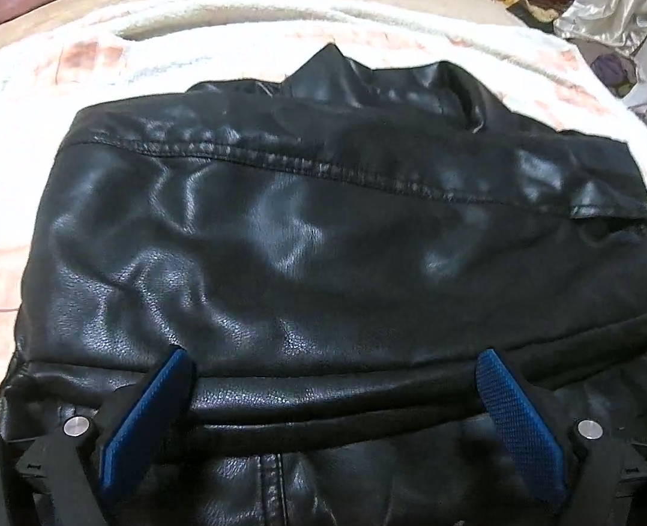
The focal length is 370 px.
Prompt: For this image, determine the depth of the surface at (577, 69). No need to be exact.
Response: Roughly 50 centimetres.

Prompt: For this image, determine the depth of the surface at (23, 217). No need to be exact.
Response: Roughly 17 centimetres.

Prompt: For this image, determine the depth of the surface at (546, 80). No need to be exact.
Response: Roughly 41 centimetres.

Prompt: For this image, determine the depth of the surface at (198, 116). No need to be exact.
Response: Roughly 17 centimetres.

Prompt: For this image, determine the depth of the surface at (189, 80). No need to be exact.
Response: Roughly 27 centimetres.

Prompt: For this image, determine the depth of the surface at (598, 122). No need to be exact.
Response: Roughly 37 centimetres.

